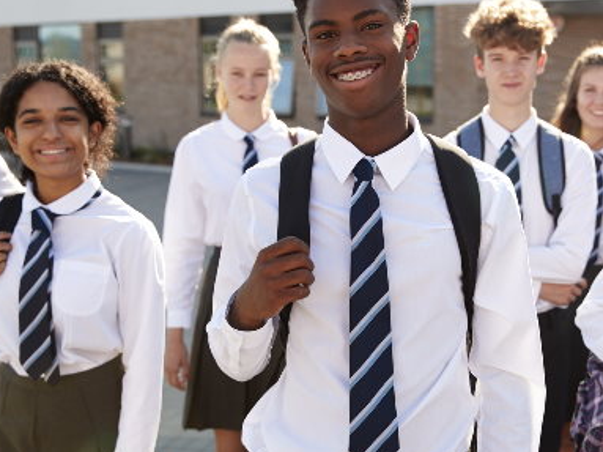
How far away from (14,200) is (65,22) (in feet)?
73.3

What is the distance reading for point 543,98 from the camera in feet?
52.5

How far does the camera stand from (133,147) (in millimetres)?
22741

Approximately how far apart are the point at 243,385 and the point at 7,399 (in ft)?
3.75

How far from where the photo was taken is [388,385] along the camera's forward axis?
1856 millimetres

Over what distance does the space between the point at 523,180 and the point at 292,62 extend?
16.9 m

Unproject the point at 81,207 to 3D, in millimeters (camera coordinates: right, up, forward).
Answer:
(-719, 64, 2786)

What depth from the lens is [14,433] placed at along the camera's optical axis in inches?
106

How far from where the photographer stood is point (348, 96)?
1868mm

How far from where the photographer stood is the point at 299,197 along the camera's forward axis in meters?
1.86

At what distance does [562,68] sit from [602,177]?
12.9m

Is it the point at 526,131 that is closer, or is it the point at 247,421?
the point at 247,421

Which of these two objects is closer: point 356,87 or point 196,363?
point 356,87

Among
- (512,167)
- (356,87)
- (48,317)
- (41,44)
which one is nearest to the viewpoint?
(356,87)

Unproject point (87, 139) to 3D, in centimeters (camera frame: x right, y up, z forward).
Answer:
(-73, 30, 291)

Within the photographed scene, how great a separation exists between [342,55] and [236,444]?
2.45m

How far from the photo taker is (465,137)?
3577 millimetres

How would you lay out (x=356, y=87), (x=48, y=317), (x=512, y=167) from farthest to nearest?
1. (x=512, y=167)
2. (x=48, y=317)
3. (x=356, y=87)

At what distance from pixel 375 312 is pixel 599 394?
1314 millimetres

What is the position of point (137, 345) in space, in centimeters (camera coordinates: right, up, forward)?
(-51, -37, 266)

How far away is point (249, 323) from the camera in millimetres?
1783

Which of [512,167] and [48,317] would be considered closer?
[48,317]

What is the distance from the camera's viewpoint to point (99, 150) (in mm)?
3051
